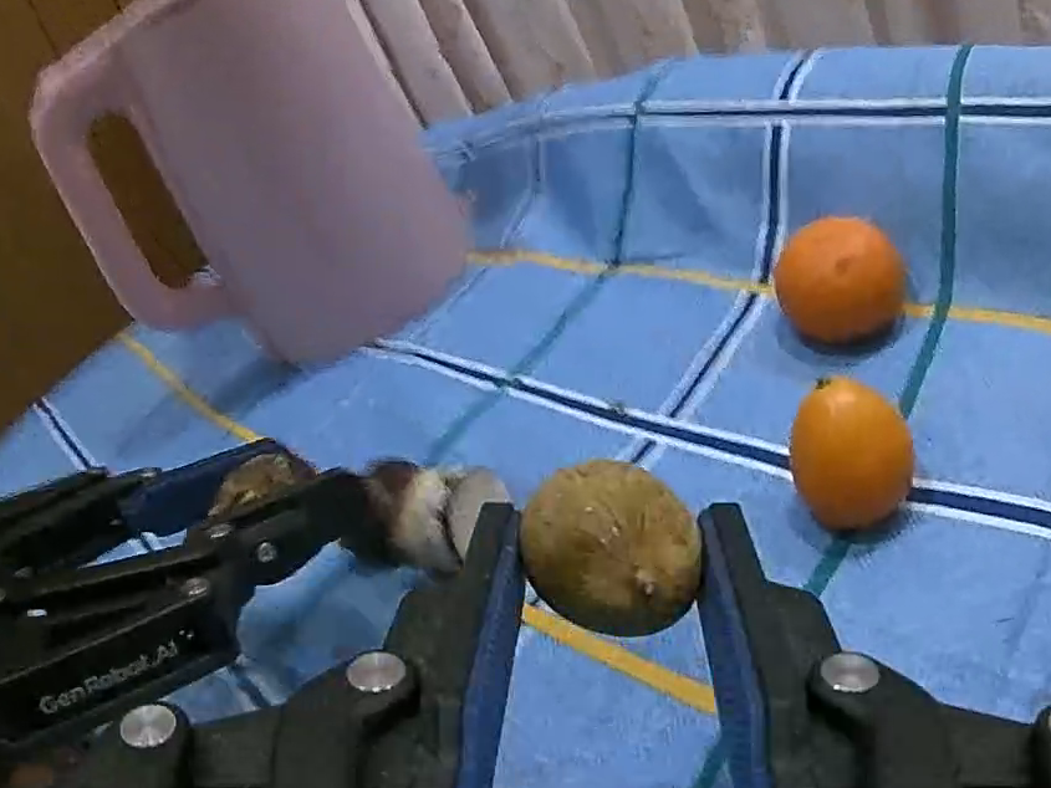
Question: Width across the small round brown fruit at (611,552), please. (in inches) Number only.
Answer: 1.0

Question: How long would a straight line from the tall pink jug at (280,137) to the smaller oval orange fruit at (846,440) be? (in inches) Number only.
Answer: 11.3

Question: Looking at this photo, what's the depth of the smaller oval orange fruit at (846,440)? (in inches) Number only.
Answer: 7.4

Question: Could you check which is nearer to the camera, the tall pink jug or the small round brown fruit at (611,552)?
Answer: small round brown fruit

